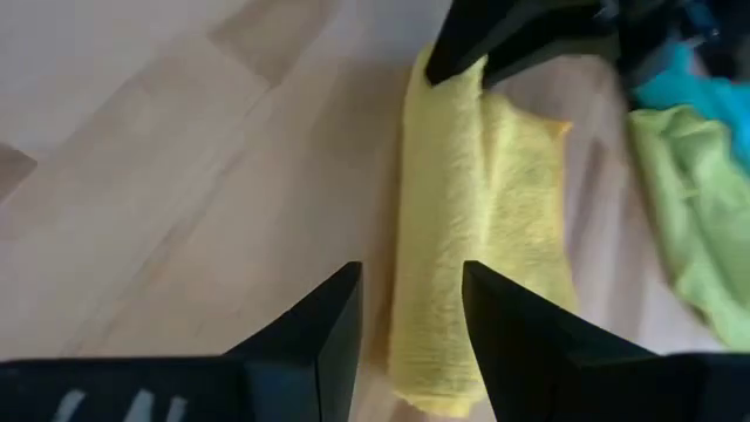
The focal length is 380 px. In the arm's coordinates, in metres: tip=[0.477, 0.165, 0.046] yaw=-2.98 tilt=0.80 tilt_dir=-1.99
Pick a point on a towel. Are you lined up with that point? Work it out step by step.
Towel: pixel (675, 88)
Spot straight below the gripper: (346, 289)
Error right in the picture ≈ 0.250 m
Error up in the picture ≈ 0.157 m
Picture right, in the arm's axes = (cos(yaw), sin(yaw)) = (cos(-2.98), sin(-2.98)) = (-0.987, -0.161)
Picture up, in the arm's axes = (-sin(yaw), cos(yaw)) = (0.161, -0.987)
Move = error right · picture right + error up · picture up = 0.250 · (-0.987, -0.161) + 0.157 · (0.161, -0.987) = (-0.221, -0.195) m
Goal = tip + move = (0.477, 0.165) + (-0.221, -0.195) = (0.256, -0.030) m
Length of the move = √((-0.221)² + (-0.195)²) = 0.295 m
Lined up (within 0.02 m)? 0.295 ≥ 0.02, so no
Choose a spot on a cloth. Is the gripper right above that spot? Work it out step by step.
Cloth: pixel (475, 158)
Spot straight below the gripper: (346, 289)
Error right in the picture ≈ 0.039 m
Error up in the picture ≈ 0.050 m
Picture right, in the arm's axes = (cos(yaw), sin(yaw)) = (cos(-2.98), sin(-2.98)) = (-0.987, -0.161)
Picture up, in the arm's axes = (-sin(yaw), cos(yaw)) = (0.161, -0.987)
Move = error right · picture right + error up · picture up = 0.039 · (-0.987, -0.161) + 0.050 · (0.161, -0.987) = (-0.030, -0.056) m
Goal = tip + move = (0.477, 0.165) + (-0.030, -0.056) = (0.447, 0.109) m
Length of the move = √((-0.030)² + (-0.056)²) = 0.064 m
Lined up (within 0.02 m)? 0.064 ≥ 0.02, so no
